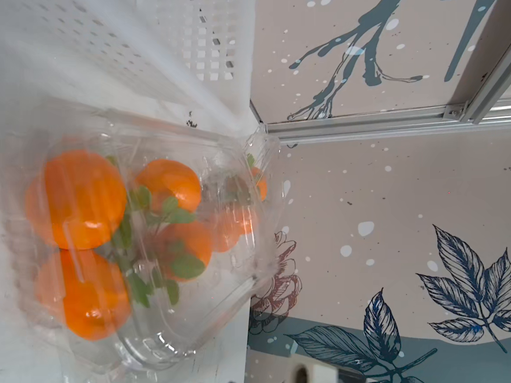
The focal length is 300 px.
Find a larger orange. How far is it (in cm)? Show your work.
Position in the image: (80, 187)
Endpoints: (46, 241), (108, 161)
Size in the image = sqrt((108 - 46)^2 + (241 - 161)^2) = 101 px
True size: about 6.0 cm
Depth = focal length * true size / size in the image = 300 * 6.0 / 101 = 17.8 cm
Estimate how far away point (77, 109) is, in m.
0.232
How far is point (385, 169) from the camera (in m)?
0.656
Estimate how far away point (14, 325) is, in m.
0.194
